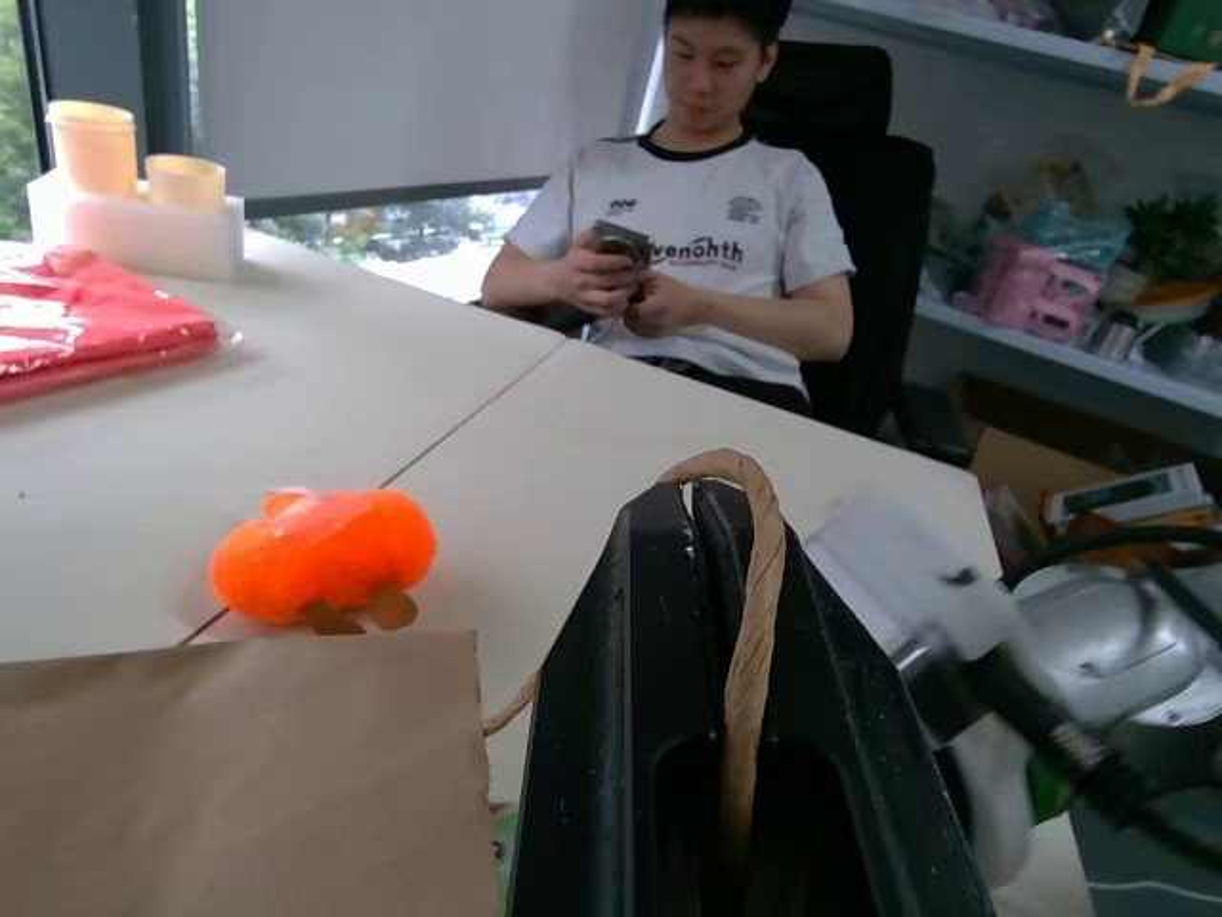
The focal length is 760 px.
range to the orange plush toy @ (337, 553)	317 mm
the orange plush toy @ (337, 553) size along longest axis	90 mm
